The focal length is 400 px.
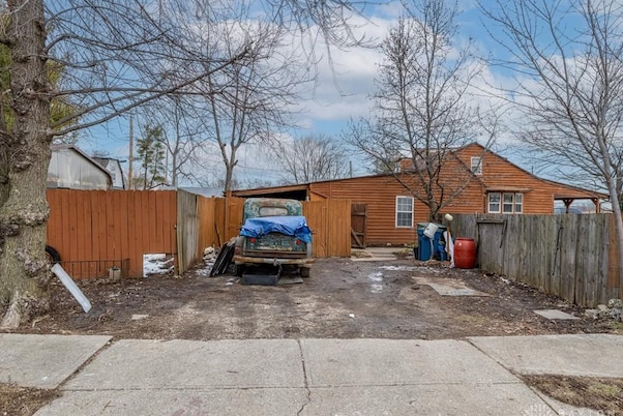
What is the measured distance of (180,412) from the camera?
114 inches

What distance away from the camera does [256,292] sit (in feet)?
24.4

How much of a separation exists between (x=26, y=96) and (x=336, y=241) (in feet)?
35.4

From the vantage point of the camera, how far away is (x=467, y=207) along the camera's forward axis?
66.9 feet

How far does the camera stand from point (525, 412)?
2998 millimetres

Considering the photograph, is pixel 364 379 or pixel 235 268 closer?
pixel 364 379

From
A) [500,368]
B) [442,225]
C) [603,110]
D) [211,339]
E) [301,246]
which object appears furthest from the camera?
[442,225]

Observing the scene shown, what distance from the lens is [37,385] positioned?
3.26 meters

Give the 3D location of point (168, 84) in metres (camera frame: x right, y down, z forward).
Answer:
(-1.85, -1.59, 5.19)

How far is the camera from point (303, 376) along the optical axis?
11.6 feet

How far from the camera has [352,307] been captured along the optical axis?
6.36 meters

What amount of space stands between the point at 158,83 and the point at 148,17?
2.63 feet

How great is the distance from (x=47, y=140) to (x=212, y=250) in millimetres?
8146

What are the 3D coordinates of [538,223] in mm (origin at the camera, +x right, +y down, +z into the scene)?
(4412, 293, 7920)

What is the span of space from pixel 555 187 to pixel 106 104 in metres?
22.6

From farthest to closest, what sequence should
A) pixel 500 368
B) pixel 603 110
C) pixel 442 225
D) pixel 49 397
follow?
1. pixel 442 225
2. pixel 603 110
3. pixel 500 368
4. pixel 49 397

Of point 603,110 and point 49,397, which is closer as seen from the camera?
point 49,397

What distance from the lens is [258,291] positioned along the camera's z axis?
7.53m

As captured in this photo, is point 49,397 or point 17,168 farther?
point 17,168

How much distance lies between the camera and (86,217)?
8406mm

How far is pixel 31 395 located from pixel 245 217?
7.39 meters

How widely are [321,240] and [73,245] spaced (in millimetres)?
8049

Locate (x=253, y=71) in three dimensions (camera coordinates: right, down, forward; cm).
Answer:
(-73, -169, 504)
